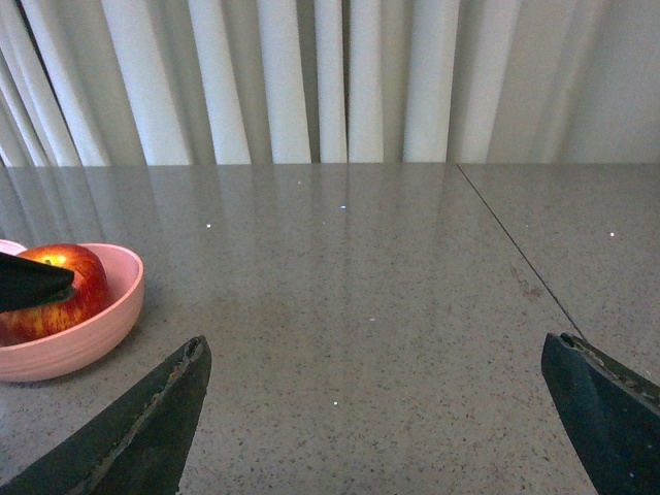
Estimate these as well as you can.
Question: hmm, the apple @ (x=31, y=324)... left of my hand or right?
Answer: left

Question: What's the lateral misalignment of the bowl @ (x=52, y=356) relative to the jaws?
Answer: 18.5 cm to the left

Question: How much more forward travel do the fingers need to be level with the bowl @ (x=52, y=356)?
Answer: roughly 11.4 cm

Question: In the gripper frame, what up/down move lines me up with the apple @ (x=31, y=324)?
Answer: 11.2 cm down

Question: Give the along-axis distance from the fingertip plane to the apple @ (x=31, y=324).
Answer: roughly 13.9 cm

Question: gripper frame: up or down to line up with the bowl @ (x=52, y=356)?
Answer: down

